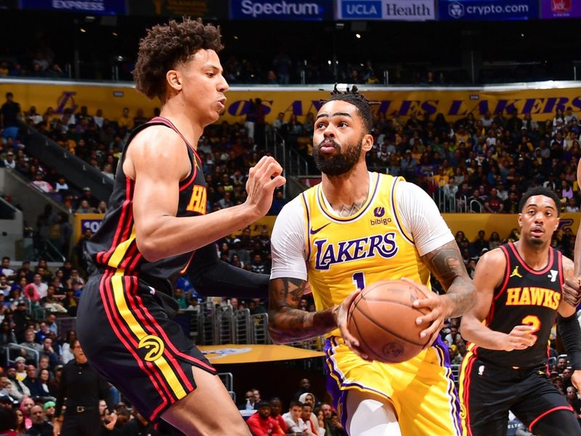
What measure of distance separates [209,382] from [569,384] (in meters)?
10.8

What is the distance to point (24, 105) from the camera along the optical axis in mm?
24250

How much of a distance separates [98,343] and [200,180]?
2.88 ft

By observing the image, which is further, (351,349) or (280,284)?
(280,284)

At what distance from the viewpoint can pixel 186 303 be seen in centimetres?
1631

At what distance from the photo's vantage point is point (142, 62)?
4.37m

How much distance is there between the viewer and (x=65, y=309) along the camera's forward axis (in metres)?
15.4

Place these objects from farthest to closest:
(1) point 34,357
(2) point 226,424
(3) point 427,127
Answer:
(3) point 427,127
(1) point 34,357
(2) point 226,424

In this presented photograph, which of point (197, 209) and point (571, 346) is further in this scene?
point (571, 346)

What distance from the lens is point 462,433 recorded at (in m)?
4.42

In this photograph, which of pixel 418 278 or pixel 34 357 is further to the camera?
pixel 34 357

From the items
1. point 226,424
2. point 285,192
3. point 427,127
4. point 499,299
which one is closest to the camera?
point 226,424

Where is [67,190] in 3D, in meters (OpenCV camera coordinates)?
(-5.35, -0.67, 20.62)

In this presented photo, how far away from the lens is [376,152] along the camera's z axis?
24.4 meters

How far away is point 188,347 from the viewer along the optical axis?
152 inches

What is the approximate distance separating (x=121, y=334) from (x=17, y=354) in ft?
34.2

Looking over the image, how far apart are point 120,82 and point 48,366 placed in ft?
46.6

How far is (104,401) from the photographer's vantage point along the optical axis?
9.84 m

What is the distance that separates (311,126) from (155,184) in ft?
70.5

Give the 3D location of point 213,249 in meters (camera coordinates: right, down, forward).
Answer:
(-0.43, 0.18, 4.81)

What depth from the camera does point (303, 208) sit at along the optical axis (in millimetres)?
4816

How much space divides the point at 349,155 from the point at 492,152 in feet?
69.3

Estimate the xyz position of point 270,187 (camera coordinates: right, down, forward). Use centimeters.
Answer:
(-9, -13, 370)
